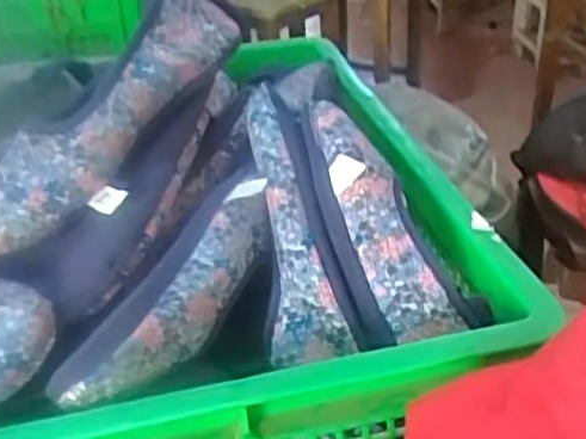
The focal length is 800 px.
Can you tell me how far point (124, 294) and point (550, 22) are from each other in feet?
5.231

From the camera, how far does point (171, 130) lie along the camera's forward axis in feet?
2.034

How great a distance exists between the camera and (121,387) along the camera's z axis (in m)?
0.482

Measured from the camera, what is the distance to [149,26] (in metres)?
0.608

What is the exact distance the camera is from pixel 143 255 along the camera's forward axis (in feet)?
1.825

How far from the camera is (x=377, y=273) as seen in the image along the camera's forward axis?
1.871ft

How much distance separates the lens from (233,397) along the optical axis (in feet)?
1.538

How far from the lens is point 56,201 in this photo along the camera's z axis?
1.800 ft

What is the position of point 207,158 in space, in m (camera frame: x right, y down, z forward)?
(-0.069, -0.049, 0.645)

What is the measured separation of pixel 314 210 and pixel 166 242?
0.109 m

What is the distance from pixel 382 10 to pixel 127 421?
136.0cm

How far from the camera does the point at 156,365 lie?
0.498 meters

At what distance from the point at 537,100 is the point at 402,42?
42.3 centimetres

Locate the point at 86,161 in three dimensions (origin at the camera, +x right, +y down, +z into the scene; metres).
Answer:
(-0.144, -0.040, 0.562)

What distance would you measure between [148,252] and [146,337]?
0.086 metres

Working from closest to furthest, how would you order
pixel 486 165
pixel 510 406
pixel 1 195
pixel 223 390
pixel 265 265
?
1. pixel 510 406
2. pixel 223 390
3. pixel 1 195
4. pixel 265 265
5. pixel 486 165

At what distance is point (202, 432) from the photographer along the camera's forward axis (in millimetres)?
481

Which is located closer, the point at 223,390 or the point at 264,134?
the point at 223,390

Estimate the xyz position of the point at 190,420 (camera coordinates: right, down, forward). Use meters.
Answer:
(-0.060, 0.118, 0.472)

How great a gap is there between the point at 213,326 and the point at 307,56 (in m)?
0.655

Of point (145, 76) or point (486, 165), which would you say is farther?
point (486, 165)

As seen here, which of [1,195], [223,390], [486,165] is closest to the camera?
[223,390]

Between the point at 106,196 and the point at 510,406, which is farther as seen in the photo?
the point at 106,196
